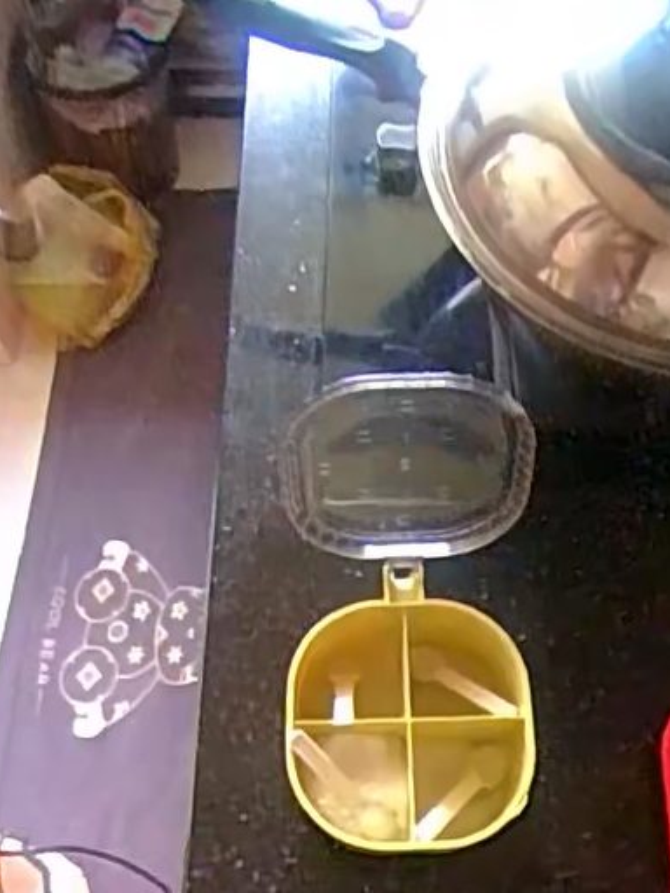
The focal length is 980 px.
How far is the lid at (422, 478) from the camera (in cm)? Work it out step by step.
Edge pixels: (278, 463), (536, 463)
Real size ≈ 14.7 cm
Size in the image = 536 − 278 = 258 px
Distance = focal length × real size / size in the image = 980 × 14.7 / 258 = 55.8 cm
